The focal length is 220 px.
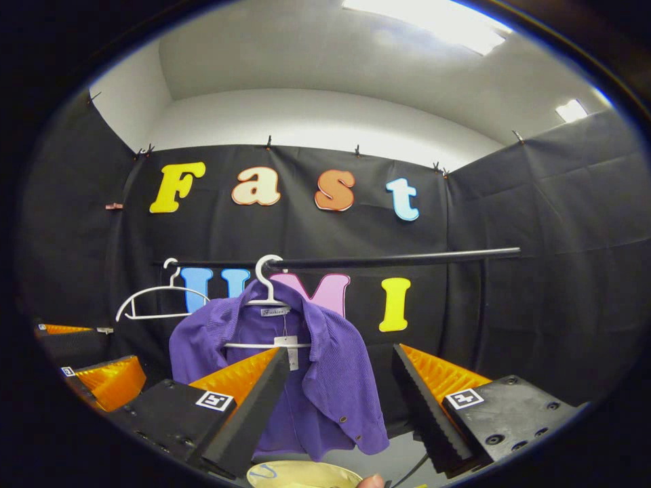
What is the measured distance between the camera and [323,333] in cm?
34.9

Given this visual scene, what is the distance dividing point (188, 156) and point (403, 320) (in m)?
1.45

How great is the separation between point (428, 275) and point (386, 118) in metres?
1.45

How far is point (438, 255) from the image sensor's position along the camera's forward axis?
0.889 feet

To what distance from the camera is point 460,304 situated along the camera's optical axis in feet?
3.13

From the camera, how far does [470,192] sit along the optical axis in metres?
1.01

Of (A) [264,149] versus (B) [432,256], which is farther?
(A) [264,149]

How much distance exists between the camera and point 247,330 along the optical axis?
1.153 ft

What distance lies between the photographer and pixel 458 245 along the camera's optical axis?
3.417 ft

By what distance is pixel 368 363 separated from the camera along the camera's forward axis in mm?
387

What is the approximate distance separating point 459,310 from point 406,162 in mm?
1015

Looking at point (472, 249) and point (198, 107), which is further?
point (198, 107)

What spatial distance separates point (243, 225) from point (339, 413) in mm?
841

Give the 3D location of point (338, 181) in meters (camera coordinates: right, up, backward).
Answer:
(0.062, 0.344, -1.014)

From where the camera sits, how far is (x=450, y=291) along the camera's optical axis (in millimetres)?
997

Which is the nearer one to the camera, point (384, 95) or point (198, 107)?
point (198, 107)

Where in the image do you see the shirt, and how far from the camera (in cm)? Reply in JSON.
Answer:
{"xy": [310, 379], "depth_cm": 29.5}

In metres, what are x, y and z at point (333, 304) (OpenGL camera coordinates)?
(0.031, -0.291, -0.881)
